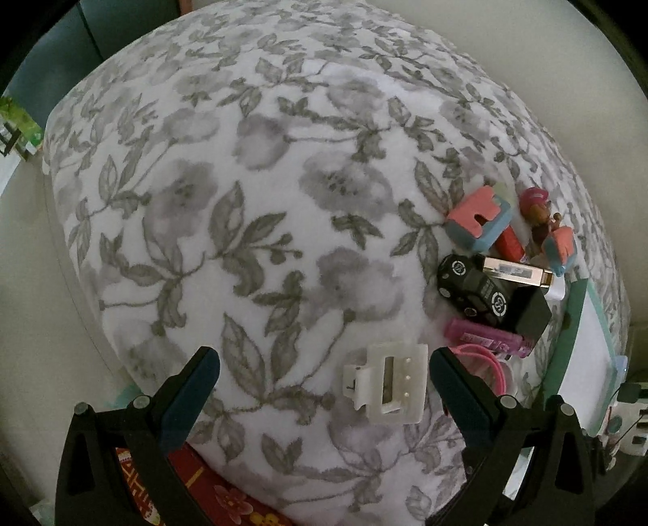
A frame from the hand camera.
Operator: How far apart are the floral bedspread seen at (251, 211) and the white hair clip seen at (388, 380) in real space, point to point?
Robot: 5.8 in
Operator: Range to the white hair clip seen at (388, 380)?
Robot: 5.7 in
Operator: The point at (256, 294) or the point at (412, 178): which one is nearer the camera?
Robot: the point at (256, 294)
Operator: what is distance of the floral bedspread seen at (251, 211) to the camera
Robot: 6.5 in
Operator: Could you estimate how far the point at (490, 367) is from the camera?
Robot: 6.7 in
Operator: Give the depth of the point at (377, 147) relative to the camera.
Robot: 7.5 in
